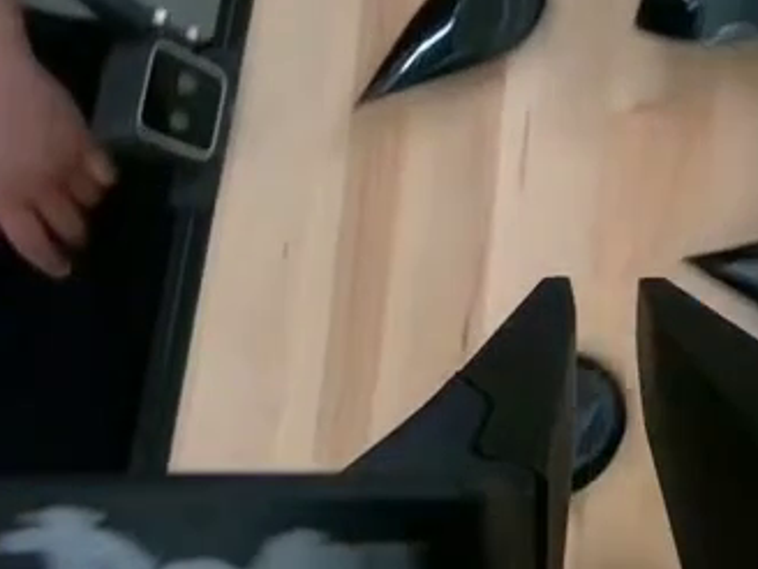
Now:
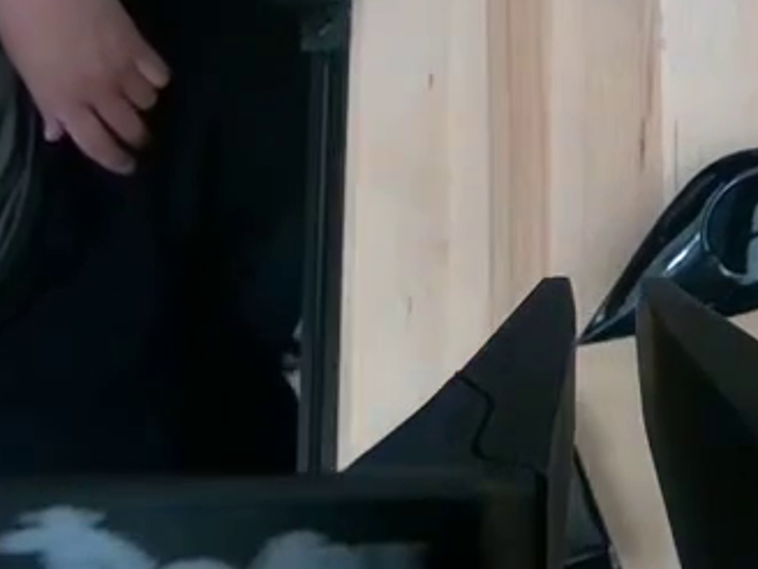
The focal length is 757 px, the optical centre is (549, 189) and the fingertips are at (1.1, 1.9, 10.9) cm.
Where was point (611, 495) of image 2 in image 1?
out of view
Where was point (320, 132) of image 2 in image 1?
[174, 285]
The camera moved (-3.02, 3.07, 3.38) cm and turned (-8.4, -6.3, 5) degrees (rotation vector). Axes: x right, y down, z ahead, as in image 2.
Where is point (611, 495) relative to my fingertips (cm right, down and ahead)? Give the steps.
Same point in image 1: out of view, so can't triangulate
Estimated depth ≈ 26.7 cm
Right of the camera = (x − centre x) × depth / focal length = (611 − 549) × 26.7 / 757 = 2.2 cm
Down from the camera = (y − centre y) × depth / focal length = (495 − 189) × 26.7 / 757 = 10.8 cm
From the fingertips = (right, down, depth) − fingertips = (2.2, 10.8, 26.7) − (1.1, 1.9, 10.9) = (1.1, 8.9, 15.8) cm
Between the fingers? no
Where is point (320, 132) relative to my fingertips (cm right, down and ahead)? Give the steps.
Same point in image 1: (174, 285)
Lens distortion: small
Without the rotation = (174, 285) rotated by (8.4, 6.3, -5) degrees = (280, 199)
Shift in y = 199 − 132 = 67 px
Pixels from centre = 199 − 189 = 10 px
Depth = (focal length × move down − pixels from centre × move ahead) / shift = (757 × 3.07 − 10 × 3.38) / 67 = (2323.99 − 33.8) / 67 = 2290.19 / 67 = 34.2 cm
Right of the camera = (x − centre x) × depth / focal length = (320 − 549) × 34.2 / 757 = -10.3 cm
Down from the camera = (y − centre y) × depth / focal length = (132 − 189) × 34.2 / 757 = -2.6 cm
From the fingertips = (right, down, depth) − fingertips = (-10.3, -2.6, 34.2) − (1.1, 1.9, 10.9) = (-11.4, -4.5, 23.3) cm
Between the fingers? no
